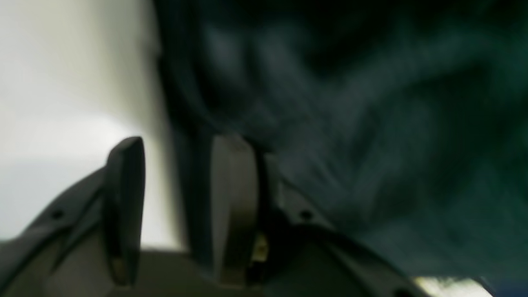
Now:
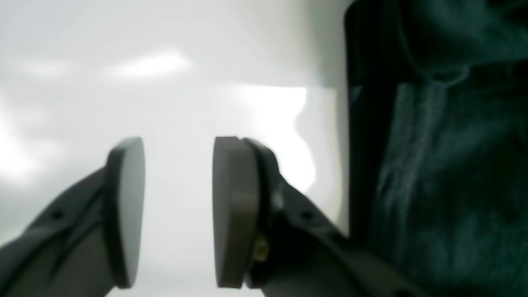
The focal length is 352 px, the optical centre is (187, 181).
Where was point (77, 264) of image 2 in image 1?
on the gripper
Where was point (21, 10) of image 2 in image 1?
out of view
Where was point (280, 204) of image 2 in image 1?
on the gripper
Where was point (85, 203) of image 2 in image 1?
on the gripper
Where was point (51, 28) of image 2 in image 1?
out of view
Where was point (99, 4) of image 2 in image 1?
out of view
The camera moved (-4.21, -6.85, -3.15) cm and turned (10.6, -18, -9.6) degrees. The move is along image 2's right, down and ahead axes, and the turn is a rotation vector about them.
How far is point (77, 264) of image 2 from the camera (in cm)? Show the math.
Same point in image 1: it moves with the camera, so can't triangulate
Depth ≈ 8.2 cm
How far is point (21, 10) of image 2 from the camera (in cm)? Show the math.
Same point in image 1: out of view, so can't triangulate
Depth ≈ 30.5 cm
